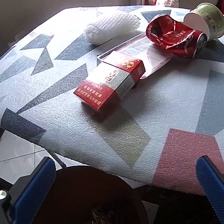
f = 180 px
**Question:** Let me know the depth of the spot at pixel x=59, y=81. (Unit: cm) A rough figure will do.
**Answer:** 30 cm

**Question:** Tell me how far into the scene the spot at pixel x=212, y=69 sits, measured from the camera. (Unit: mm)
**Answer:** 253 mm

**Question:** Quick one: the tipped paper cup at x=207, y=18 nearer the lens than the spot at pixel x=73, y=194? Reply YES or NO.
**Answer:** YES

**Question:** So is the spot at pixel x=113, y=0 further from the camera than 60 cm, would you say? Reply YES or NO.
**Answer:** YES

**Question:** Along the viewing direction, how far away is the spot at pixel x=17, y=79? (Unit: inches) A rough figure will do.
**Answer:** 14 in

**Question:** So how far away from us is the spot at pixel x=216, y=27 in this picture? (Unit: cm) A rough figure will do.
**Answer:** 27 cm

